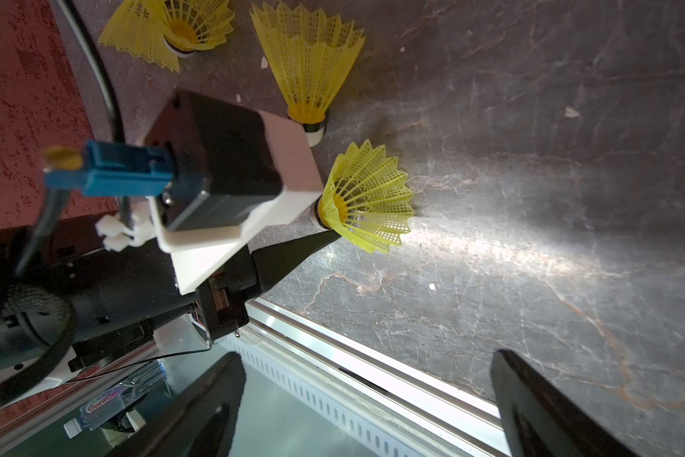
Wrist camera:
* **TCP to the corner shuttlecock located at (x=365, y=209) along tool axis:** 10 centimetres
